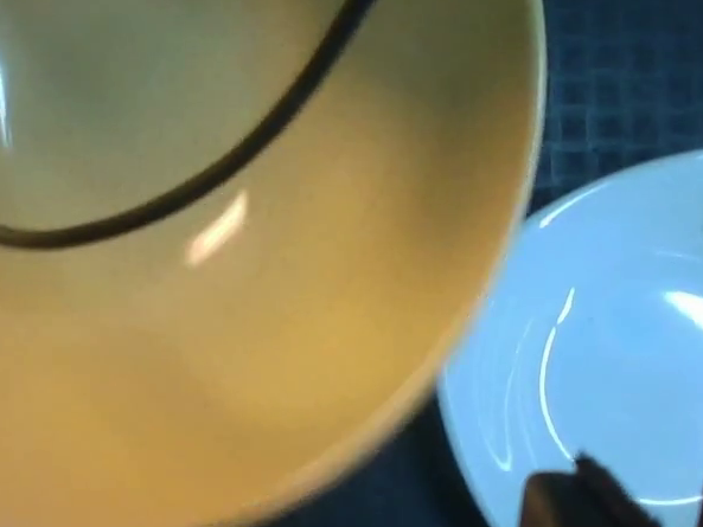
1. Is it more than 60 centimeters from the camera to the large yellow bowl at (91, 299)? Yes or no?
no
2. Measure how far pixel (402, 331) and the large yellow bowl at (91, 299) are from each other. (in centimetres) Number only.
10.7
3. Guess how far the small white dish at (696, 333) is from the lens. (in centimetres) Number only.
32.6
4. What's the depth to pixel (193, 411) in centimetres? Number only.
28.5
